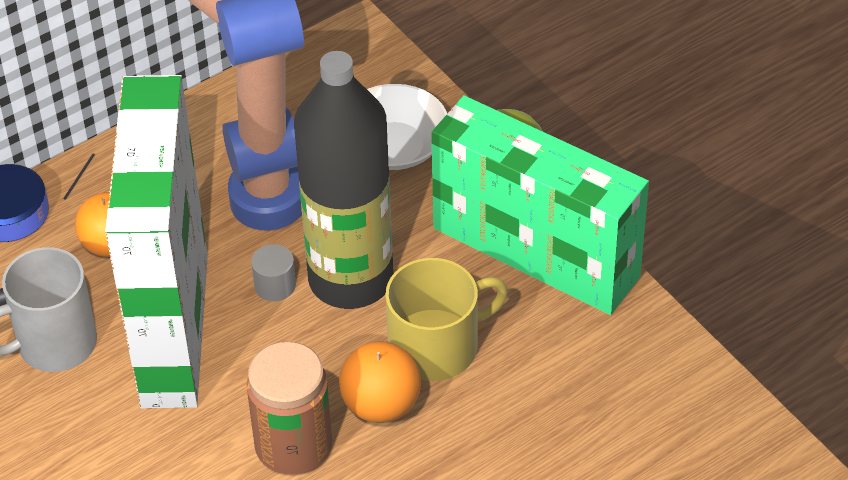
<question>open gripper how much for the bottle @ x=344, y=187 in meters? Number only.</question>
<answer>0.09</answer>
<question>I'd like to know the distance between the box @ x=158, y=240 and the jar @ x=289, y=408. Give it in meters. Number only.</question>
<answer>0.20</answer>
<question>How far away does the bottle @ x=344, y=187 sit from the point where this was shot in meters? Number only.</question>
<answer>2.09</answer>
